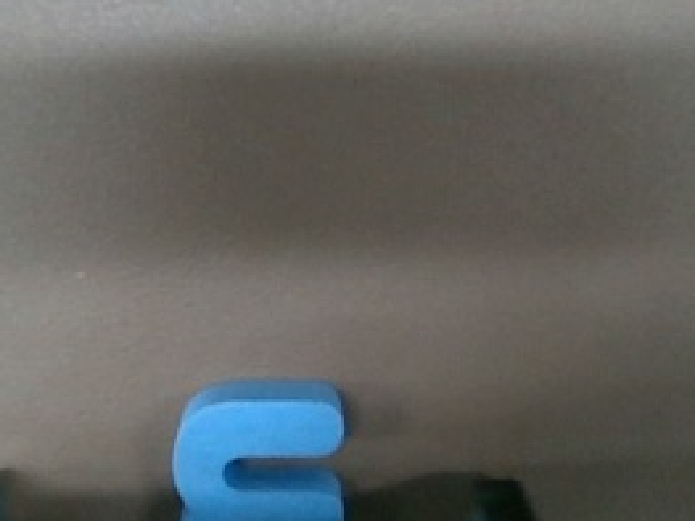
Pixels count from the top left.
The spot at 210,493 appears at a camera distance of 149 millimeters.
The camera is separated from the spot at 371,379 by 153 millimeters.
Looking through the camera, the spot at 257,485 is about 151 millimeters away.
